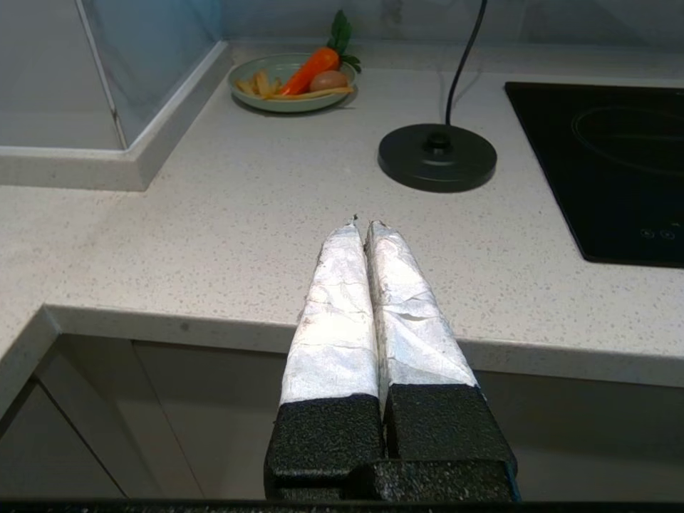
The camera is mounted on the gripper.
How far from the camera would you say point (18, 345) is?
I'd estimate 37.3 centimetres.
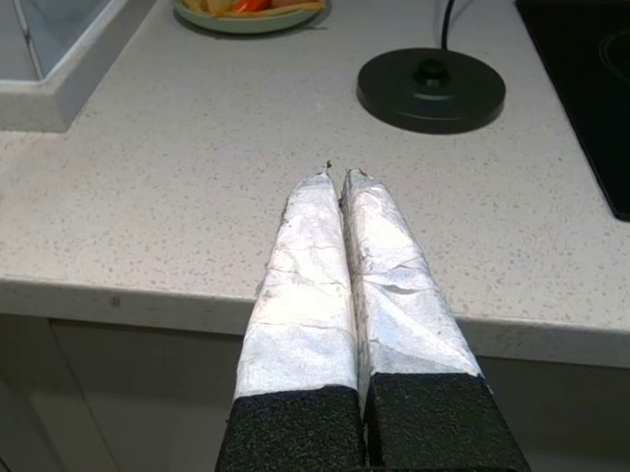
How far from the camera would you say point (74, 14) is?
I'd estimate 54.9 centimetres.
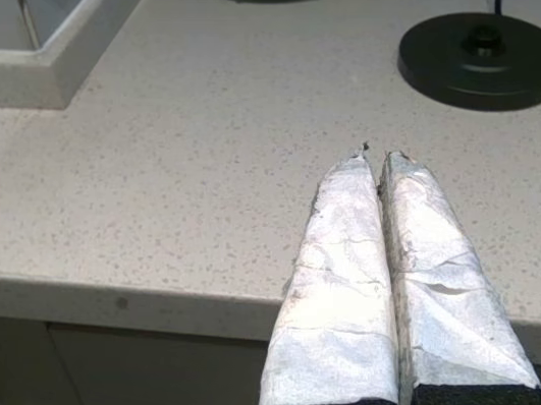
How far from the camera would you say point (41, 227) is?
I'd estimate 44.8 centimetres.
